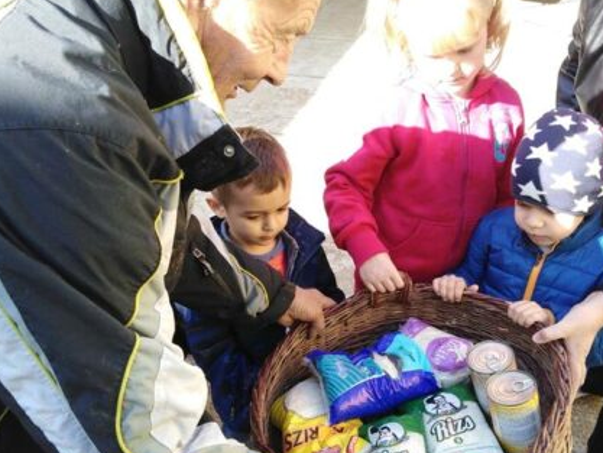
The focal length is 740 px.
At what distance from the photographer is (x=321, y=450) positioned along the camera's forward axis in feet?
5.26

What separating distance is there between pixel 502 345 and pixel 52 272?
1156 mm

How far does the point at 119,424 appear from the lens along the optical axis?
0.94 meters

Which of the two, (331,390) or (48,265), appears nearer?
(48,265)

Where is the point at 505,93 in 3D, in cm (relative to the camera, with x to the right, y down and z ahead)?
(57, -37, 203)

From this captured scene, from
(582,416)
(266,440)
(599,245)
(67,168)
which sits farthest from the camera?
(582,416)

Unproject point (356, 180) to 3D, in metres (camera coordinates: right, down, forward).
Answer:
(0.15, -0.13, 2.02)

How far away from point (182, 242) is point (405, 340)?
0.70 meters

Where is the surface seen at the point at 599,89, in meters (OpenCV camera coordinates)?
(0.80, -0.37, 1.93)

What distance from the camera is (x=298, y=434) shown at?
1.64m

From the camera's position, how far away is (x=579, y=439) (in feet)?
7.30

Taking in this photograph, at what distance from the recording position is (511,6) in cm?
199

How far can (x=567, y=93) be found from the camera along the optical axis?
2.18m

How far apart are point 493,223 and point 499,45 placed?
507 mm

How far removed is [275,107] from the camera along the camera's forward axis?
4.19 meters

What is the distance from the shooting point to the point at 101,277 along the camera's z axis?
0.92m

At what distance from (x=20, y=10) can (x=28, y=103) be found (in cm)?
16

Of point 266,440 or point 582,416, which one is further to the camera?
point 582,416

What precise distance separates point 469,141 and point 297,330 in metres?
0.69

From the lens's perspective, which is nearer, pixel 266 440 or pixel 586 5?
pixel 266 440

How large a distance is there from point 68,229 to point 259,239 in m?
1.18

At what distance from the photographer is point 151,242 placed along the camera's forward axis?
3.23 feet

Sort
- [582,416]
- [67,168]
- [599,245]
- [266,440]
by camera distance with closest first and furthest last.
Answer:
[67,168] → [266,440] → [599,245] → [582,416]
